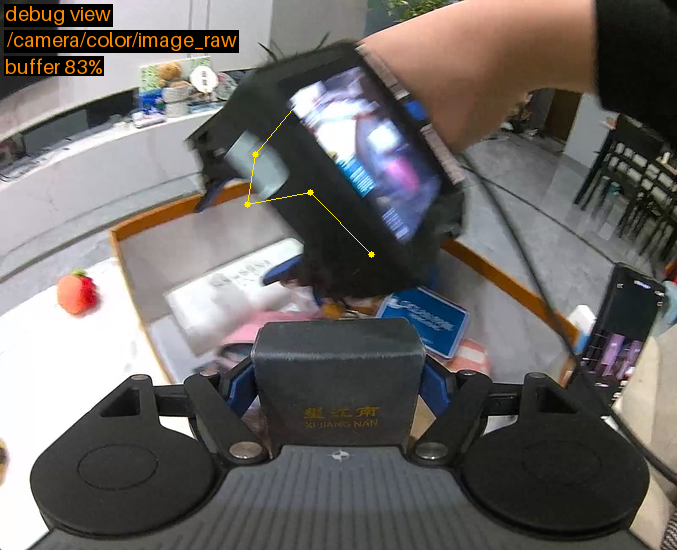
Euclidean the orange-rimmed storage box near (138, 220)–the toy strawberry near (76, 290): 142 millimeters
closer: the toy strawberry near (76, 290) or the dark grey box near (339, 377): The dark grey box
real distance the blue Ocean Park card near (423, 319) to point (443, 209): 116 millimeters
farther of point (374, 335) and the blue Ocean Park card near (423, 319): The blue Ocean Park card near (423, 319)
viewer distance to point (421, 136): 107 millimeters
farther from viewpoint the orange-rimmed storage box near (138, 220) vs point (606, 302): The orange-rimmed storage box near (138, 220)
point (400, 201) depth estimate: 93 millimeters
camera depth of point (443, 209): 106 millimeters
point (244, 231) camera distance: 303 millimeters
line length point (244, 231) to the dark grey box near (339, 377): 228 millimeters
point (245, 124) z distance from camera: 78 millimeters
